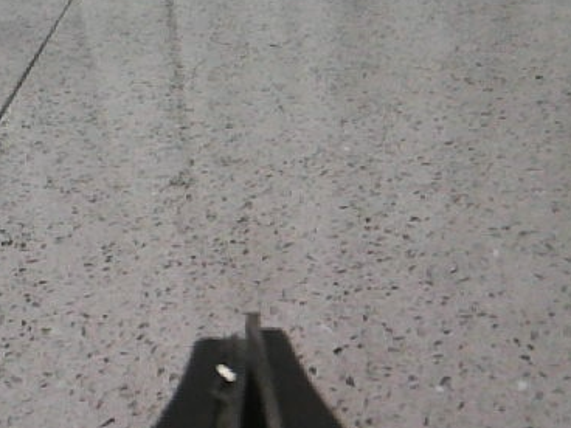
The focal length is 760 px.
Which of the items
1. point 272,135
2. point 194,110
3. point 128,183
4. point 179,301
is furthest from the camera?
point 194,110

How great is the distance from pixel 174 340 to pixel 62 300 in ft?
0.132

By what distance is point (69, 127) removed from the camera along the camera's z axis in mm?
318

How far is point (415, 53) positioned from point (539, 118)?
8.1 cm

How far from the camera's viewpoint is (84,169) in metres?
0.289

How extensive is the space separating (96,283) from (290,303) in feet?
0.198

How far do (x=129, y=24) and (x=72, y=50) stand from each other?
0.143 feet

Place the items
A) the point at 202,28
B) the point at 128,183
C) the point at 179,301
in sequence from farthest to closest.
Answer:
the point at 202,28
the point at 128,183
the point at 179,301

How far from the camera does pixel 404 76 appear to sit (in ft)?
1.142

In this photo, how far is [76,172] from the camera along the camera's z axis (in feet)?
0.946

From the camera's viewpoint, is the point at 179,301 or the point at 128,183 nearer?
the point at 179,301

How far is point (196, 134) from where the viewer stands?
0.311 metres

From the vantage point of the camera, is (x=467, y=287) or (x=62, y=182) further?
(x=62, y=182)

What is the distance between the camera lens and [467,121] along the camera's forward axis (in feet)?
1.016

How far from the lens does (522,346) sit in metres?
0.206

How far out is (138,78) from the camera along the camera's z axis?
1.172 feet

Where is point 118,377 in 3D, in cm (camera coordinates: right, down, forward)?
(-4.4, 4.3, 20.0)

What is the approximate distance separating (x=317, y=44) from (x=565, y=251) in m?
0.187

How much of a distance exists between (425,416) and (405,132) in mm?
142

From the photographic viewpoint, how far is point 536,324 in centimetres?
21.3

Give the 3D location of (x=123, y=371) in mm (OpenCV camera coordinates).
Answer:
(-43, 42, 202)

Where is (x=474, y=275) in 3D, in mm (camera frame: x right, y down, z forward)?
(55, 18, 231)
